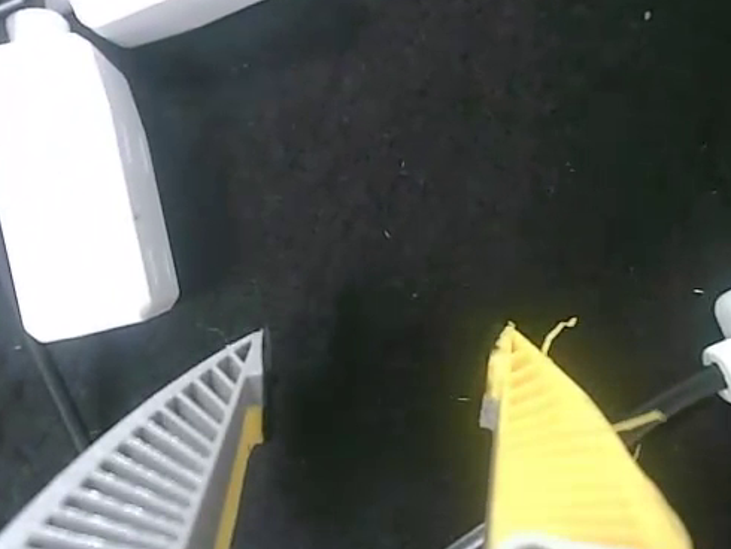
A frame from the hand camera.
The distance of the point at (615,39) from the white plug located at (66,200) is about 11.2 centimetres.
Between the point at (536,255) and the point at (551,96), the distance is 3.3 centimetres.
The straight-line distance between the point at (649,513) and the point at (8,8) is 13.1 centimetres.
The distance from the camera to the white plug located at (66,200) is 10.9 centimetres.
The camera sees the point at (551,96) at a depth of 14.2 centimetres.
